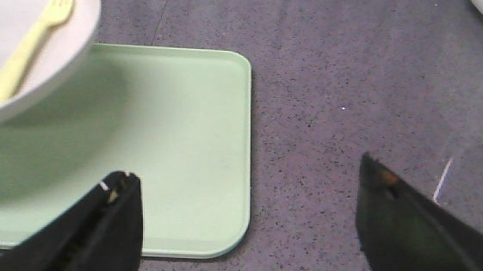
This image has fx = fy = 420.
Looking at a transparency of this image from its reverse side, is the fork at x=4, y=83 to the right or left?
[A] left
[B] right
B
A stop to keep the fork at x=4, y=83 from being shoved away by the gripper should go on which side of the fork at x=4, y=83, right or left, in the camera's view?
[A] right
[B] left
B
